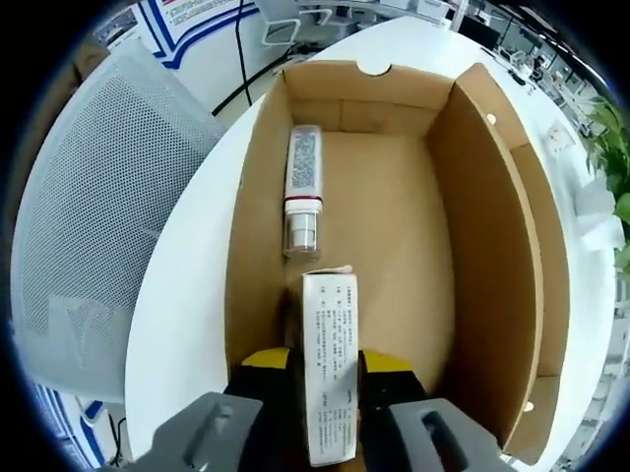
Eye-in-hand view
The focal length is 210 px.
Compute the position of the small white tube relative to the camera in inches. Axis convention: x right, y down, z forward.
(-0.7, -1.9, 5.8)
